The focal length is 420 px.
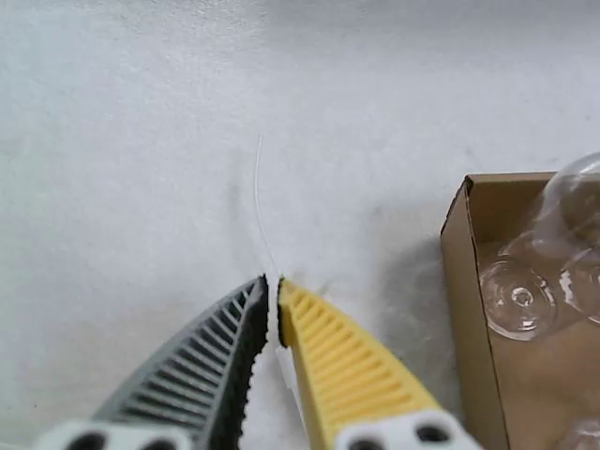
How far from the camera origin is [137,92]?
260 mm

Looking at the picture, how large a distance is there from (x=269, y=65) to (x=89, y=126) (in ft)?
0.375

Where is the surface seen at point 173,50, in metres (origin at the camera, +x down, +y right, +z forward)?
(-0.114, -0.083, 0.276)

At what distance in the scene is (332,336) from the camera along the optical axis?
10.5 centimetres

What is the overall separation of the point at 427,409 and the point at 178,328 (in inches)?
5.39

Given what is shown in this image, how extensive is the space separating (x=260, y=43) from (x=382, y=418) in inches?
10.04

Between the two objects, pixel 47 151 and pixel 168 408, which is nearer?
pixel 168 408

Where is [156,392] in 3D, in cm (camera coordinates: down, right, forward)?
(3.4, -2.9, 8.6)

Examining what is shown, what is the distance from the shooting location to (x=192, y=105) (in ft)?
0.833

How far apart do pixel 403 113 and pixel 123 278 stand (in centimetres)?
17.6

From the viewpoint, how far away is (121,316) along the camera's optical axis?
19.5 cm

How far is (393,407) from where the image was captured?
0.082m

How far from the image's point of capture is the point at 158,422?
78mm

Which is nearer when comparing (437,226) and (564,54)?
(437,226)

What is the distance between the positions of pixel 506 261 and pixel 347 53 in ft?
0.522

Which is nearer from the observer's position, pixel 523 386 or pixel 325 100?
pixel 523 386

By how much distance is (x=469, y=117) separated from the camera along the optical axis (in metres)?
0.245

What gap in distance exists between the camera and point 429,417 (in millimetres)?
78

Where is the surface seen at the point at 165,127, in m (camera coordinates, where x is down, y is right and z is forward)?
(-0.058, -0.079, 0.247)

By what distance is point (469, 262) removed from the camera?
170 millimetres

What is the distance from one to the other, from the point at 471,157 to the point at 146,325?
0.187 metres

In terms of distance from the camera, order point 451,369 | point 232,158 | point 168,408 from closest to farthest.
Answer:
point 168,408 → point 451,369 → point 232,158

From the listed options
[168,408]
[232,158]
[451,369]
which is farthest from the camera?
[232,158]
